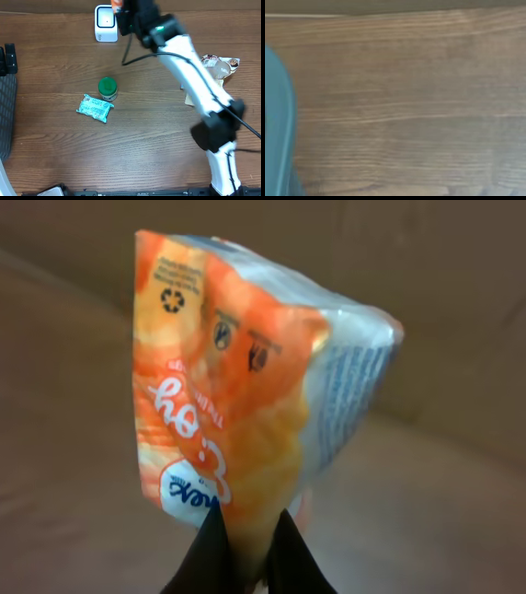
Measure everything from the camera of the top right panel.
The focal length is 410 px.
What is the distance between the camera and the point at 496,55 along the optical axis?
554 mm

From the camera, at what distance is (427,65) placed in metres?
0.556

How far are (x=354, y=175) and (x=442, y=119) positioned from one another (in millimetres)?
126

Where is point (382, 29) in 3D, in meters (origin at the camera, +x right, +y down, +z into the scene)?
(-0.021, -0.095, 0.593)

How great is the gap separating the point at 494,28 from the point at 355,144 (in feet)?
0.781

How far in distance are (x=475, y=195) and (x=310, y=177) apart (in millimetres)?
191

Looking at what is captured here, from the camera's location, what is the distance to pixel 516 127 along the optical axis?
502mm

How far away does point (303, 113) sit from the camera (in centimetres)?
53.3

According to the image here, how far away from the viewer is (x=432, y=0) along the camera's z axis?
62.3 cm

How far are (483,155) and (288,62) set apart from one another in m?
0.293

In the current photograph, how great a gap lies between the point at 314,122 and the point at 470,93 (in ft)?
0.649

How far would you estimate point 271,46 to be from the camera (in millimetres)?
597

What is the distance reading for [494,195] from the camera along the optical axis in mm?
462

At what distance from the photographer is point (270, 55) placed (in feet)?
0.746

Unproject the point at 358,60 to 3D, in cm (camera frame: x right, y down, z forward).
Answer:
(-5.3, -5.0, 56.9)

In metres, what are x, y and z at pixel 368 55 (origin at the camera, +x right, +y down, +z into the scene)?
(-0.039, -0.057, 0.572)

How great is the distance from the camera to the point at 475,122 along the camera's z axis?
50.9 centimetres

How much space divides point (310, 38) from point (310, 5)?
0.085m
